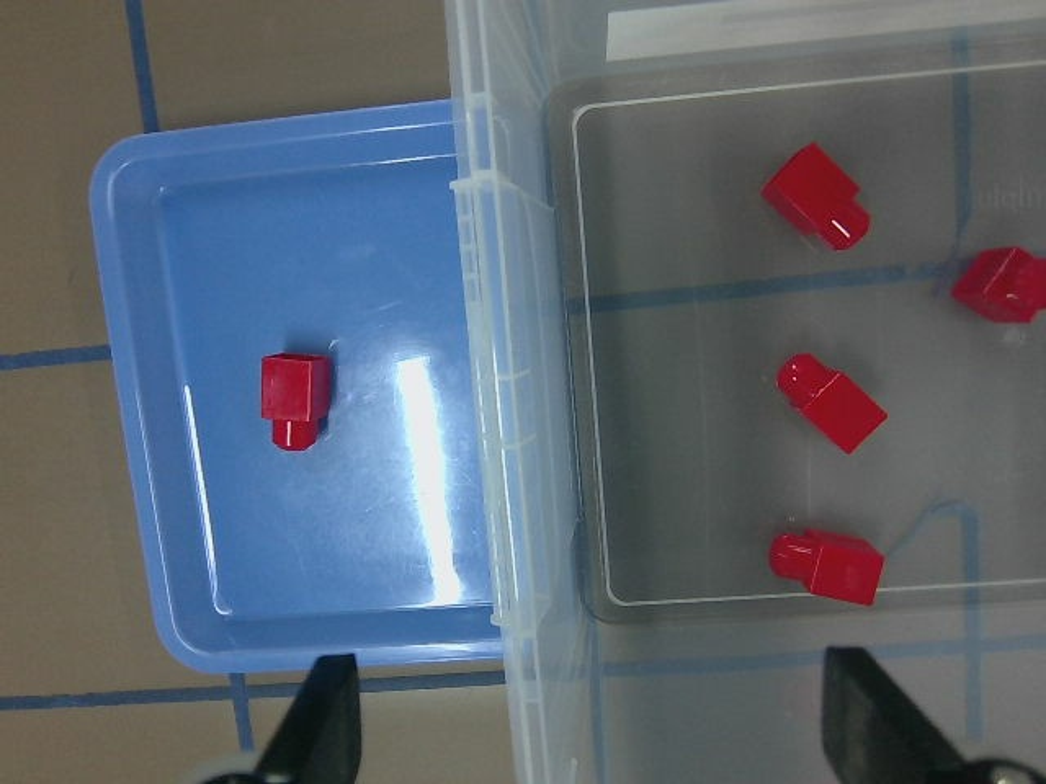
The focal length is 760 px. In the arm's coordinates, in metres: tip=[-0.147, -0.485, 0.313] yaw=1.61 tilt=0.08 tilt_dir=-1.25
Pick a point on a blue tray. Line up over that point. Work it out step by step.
Blue tray: pixel (252, 240)
Spot straight below the gripper: (584, 422)
Error right in the picture ≈ -0.208 m
Error up in the picture ≈ 0.115 m
Picture right, in the arm's axes = (cos(yaw), sin(yaw)) = (cos(1.61), sin(1.61)) = (-0.039, 0.999)
Picture up, in the arm's axes = (-sin(yaw), cos(yaw)) = (-0.999, -0.039)
Move = error right × picture right + error up × picture up = -0.208 × (-0.039, 0.999) + 0.115 × (-0.999, -0.039) = (-0.107, -0.212) m
Goal = tip + move = (-0.147, -0.485) + (-0.107, -0.212) = (-0.254, -0.697) m
Length of the move = √((-0.107)² + (-0.212)²) = 0.237 m
Already lined up (within 0.02 m)? 0.237 ≥ 0.02, so no
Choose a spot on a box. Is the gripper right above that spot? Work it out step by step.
Box: pixel (641, 294)
Spot straight below the gripper: (584, 422)
Error right in the picture ≈ 0.034 m
Error up in the picture ≈ 0.079 m
Picture right, in the arm's axes = (cos(yaw), sin(yaw)) = (cos(1.61), sin(1.61)) = (-0.039, 0.999)
Picture up, in the arm's axes = (-sin(yaw), cos(yaw)) = (-0.999, -0.039)
Move = error right × picture right + error up × picture up = 0.034 × (-0.039, 0.999) + 0.079 × (-0.999, -0.039) = (-0.080, 0.031) m
Goal = tip + move = (-0.147, -0.485) + (-0.080, 0.031) = (-0.227, -0.454) m
Length of the move = √((-0.080)² + 0.031²) = 0.086 m
Lined up (within 0.02 m)? 0.086 ≥ 0.02, so no
